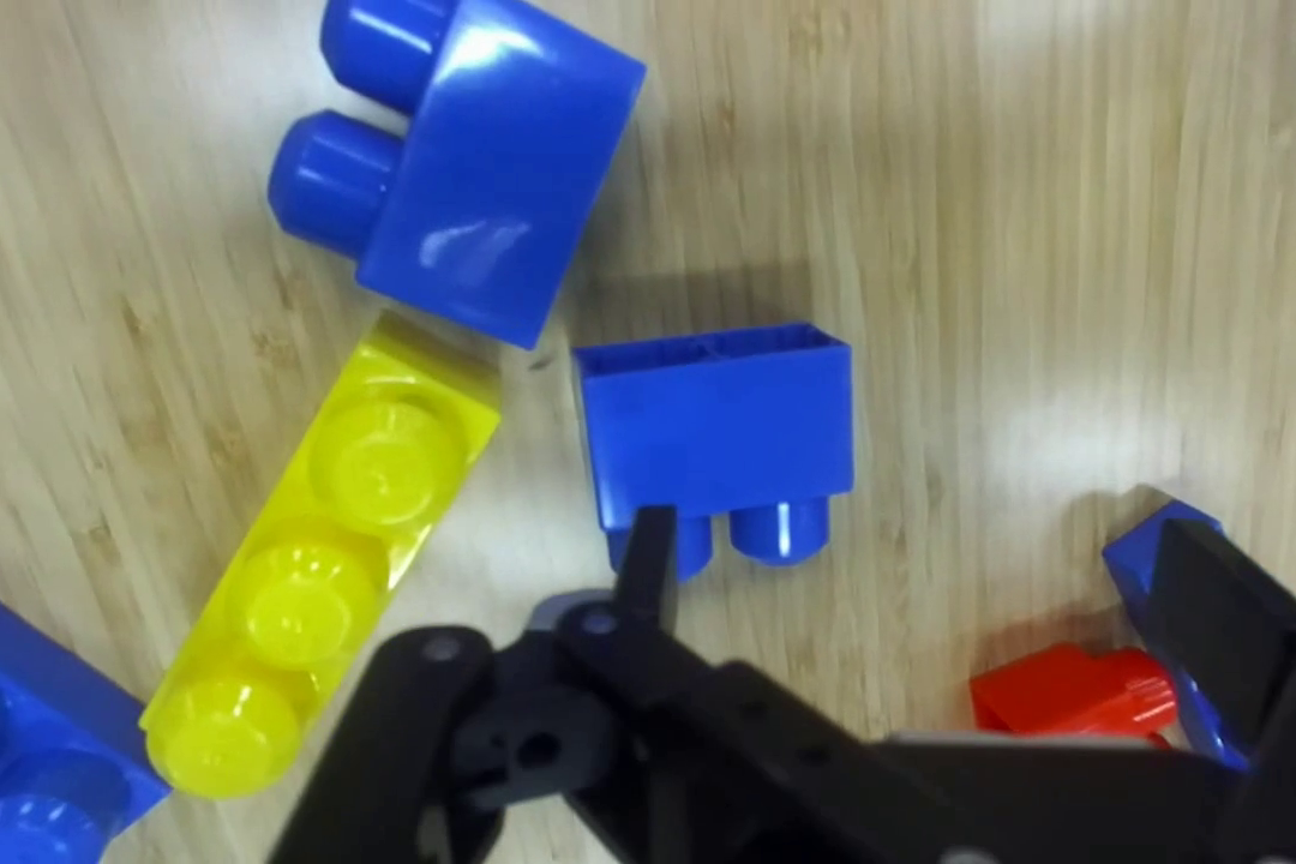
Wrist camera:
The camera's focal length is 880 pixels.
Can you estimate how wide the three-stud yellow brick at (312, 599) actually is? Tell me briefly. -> The estimated width of the three-stud yellow brick at (312, 599) is 3.2 cm.
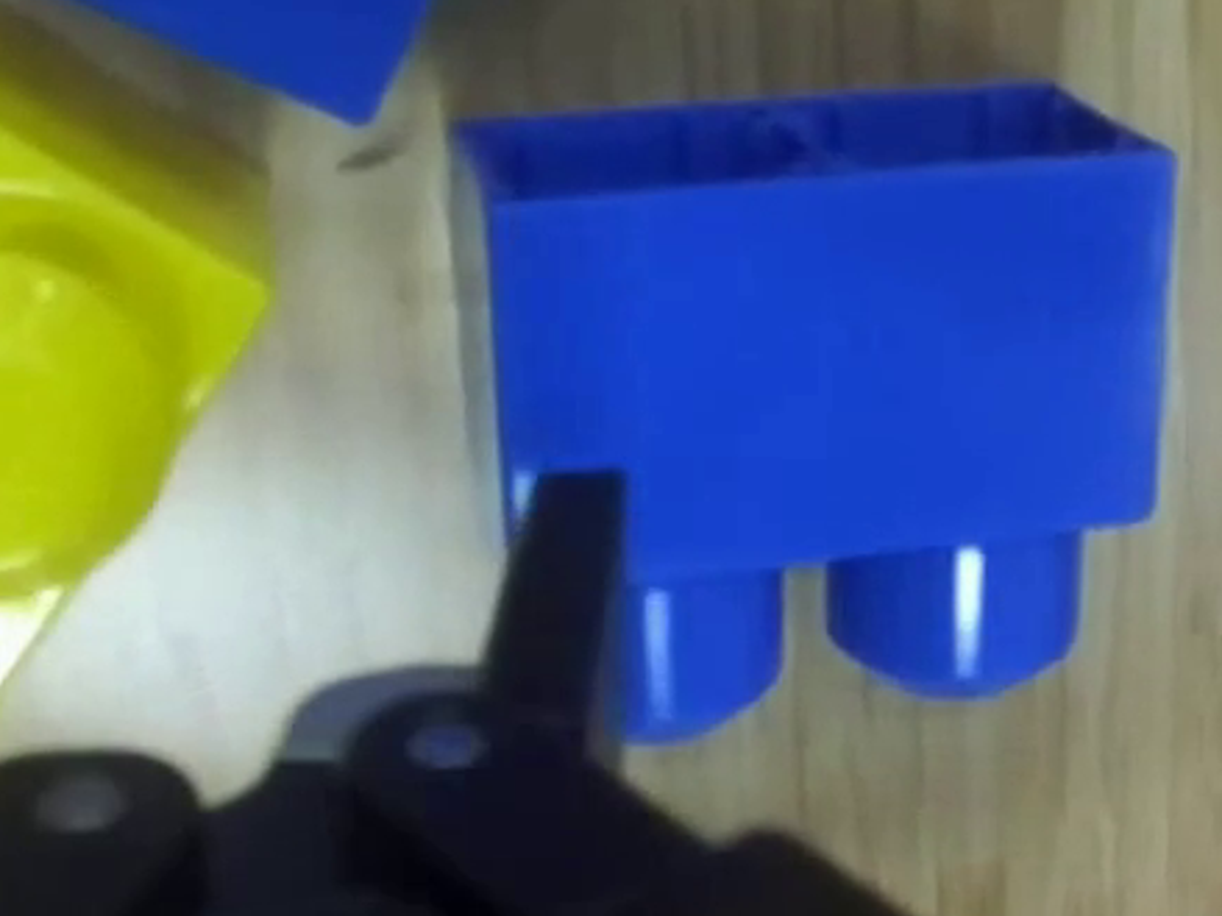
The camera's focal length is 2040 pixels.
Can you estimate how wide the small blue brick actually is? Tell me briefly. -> The estimated width of the small blue brick is 6.1 cm.
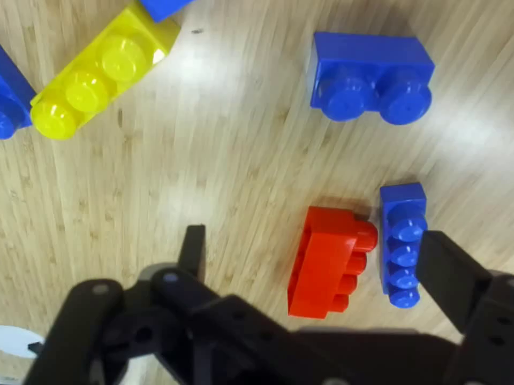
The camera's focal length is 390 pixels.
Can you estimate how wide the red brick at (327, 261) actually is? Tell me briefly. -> The estimated width of the red brick at (327, 261) is 5.8 cm.
